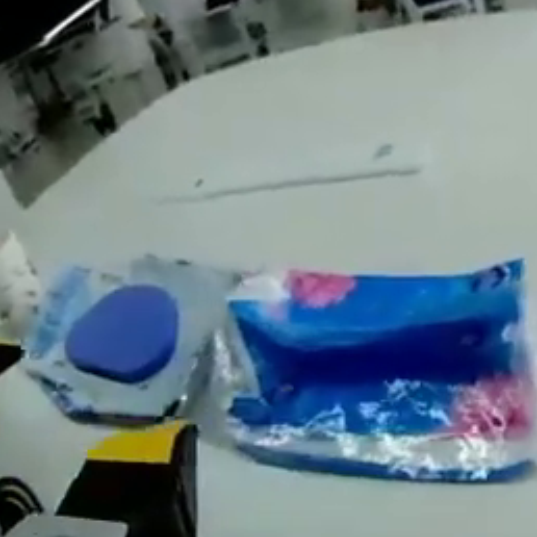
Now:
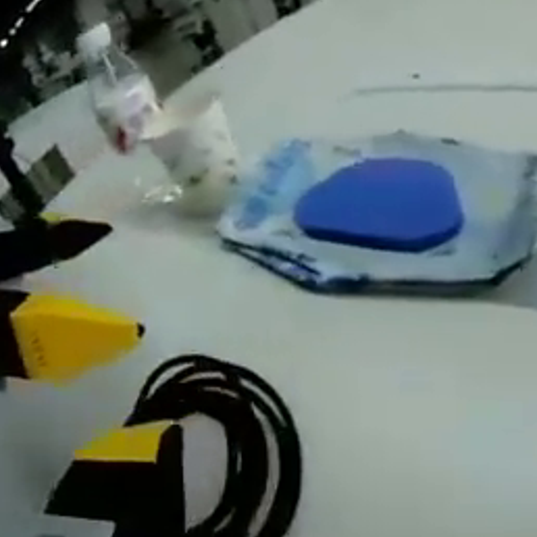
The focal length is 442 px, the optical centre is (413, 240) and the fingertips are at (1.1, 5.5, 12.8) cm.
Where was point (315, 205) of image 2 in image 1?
[78, 336]
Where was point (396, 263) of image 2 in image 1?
[118, 395]
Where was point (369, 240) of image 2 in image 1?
[104, 371]
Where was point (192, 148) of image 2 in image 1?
out of view
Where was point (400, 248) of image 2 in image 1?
[122, 380]
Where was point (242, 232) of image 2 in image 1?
[34, 361]
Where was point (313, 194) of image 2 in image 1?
[78, 325]
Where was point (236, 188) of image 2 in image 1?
[34, 318]
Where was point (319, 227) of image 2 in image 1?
[77, 358]
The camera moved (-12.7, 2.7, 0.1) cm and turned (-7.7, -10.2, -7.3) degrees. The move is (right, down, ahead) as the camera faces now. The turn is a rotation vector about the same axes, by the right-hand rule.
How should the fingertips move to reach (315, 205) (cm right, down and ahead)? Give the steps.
Same point in image 1: (78, 336)
Lens distortion: too large to triangulate
Estimated depth ≈ 27.7 cm
Right of the camera ≈ -6.3 cm
Down from the camera ≈ -2.3 cm
From the fingertips = (right, down, depth) − fingertips = (-6.3, -2.3, 27.7) − (1.1, 5.5, 12.8) = (-7.4, -7.8, 14.9) cm
Between the fingers? no
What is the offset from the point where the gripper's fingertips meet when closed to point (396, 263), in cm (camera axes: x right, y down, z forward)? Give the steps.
Same point in image 1: (118, 395)
Lens distortion: too large to triangulate
Estimated depth ≈ 22.8 cm
Right of the camera = (x − centre x) × depth / focal length = (396 − 413) × 22.8 / 442 = -0.9 cm
Down from the camera = (y − centre y) × depth / focal length = (263 − 240) × 22.8 / 442 = 1.2 cm
From the fingertips = (right, down, depth) − fingertips = (-0.9, 1.2, 22.8) − (1.1, 5.5, 12.8) = (-2.0, -4.3, 10.0) cm
Between the fingers? no
